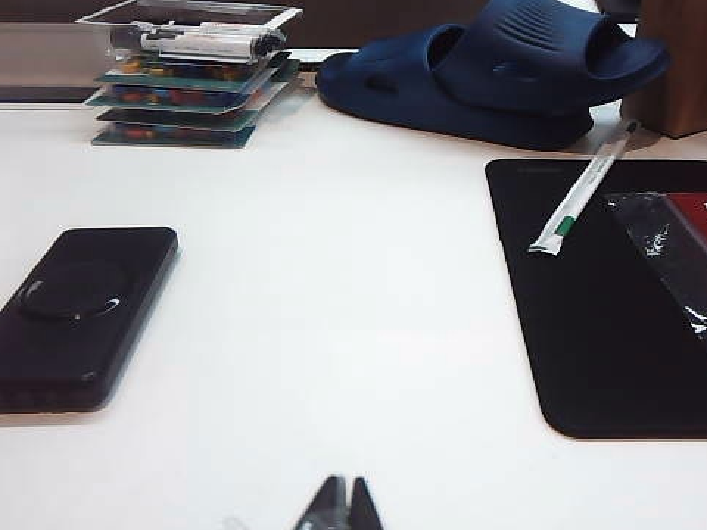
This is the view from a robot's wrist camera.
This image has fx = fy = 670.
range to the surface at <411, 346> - 347 mm
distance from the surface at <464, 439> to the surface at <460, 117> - 340 mm
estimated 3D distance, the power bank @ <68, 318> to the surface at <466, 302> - 207 mm
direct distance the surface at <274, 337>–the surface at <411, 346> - 72 mm
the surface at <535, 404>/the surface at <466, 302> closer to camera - the surface at <535, 404>
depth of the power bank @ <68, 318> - 348 mm
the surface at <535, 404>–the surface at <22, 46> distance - 674 mm
